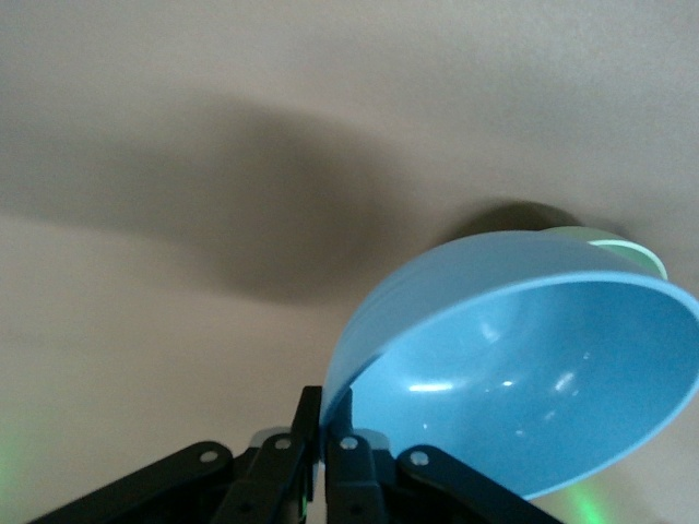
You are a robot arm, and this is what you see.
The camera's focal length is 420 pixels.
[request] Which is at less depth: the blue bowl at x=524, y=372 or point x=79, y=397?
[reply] I'd say the blue bowl at x=524, y=372.
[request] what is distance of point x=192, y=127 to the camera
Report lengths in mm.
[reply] It's 238 millimetres away.
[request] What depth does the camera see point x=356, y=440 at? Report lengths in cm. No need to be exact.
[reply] It's 12 centimetres away.
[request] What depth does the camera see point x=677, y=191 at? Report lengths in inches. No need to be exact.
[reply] Maybe 12 inches.
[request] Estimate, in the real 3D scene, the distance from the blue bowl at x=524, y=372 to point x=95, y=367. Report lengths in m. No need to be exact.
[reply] Close to 0.32 metres.
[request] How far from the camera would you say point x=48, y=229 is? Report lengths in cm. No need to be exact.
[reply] It's roughly 26 centimetres from the lens.
